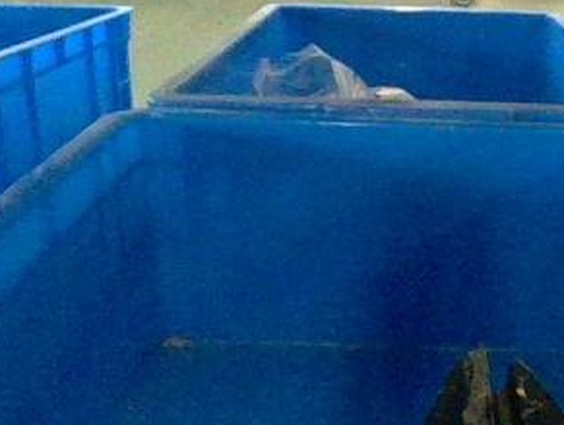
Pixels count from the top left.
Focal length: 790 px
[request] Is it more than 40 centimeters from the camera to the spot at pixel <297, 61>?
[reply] Yes
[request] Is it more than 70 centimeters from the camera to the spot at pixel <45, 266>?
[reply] No
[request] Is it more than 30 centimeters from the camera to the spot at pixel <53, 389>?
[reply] Yes
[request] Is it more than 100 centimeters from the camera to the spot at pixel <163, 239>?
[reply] No
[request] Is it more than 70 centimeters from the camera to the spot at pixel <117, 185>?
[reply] No
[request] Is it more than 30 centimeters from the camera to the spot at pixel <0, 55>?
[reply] Yes
